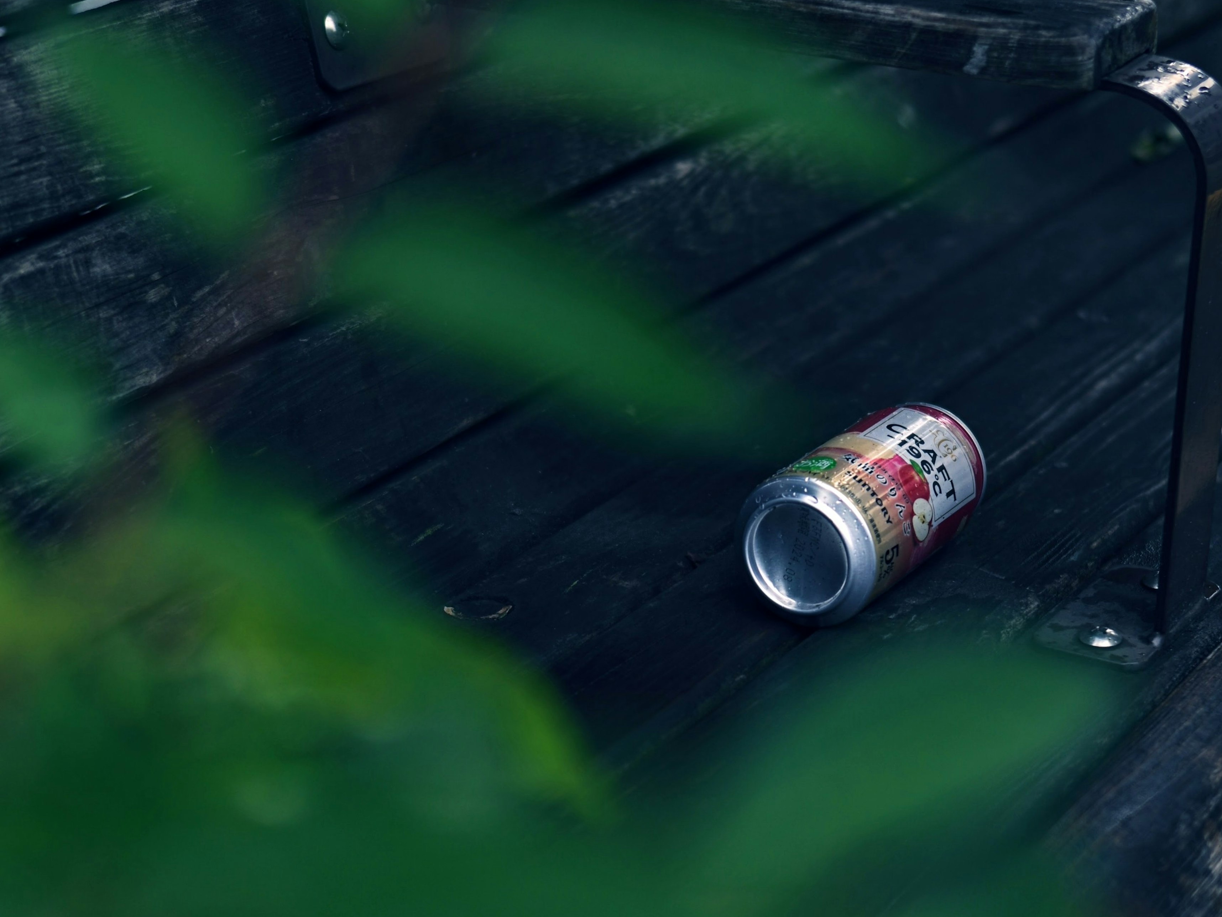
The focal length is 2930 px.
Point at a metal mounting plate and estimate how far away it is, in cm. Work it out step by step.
Location: (1112, 618)
Opposite edges: (1040, 643), (1216, 585)
Apparent span = sqrt((1216 - 1040)^2 + (643 - 585)^2) = 185 px
Actual span: about 8.2 cm
Depth = focal length * actual span / apparent span = 2930 * 8.2 / 185 = 129.9 cm
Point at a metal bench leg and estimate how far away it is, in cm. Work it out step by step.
Location: (1200, 378)
Opposite edges: (1142, 661), (1216, 83)
Apparent span = sqrt((1216 - 1142)^2 + (661 - 83)^2) = 583 px
Actual span: about 25.0 cm
Depth = focal length * actual span / apparent span = 2930 * 25.0 / 583 = 125.6 cm
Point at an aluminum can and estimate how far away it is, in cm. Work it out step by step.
Location: (861, 512)
Opposite edges: (757, 585), (972, 434)
Apparent span = sqrt((972 - 757)^2 + (585 - 434)^2) = 263 px
Actual span: about 11.5 cm
Depth = focal length * actual span / apparent span = 2930 * 11.5 / 263 = 128.1 cm
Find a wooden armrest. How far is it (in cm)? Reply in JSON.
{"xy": [847, 3], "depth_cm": 118.4}
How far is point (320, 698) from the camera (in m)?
0.65
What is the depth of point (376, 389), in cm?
138.4
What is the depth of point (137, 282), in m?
1.28
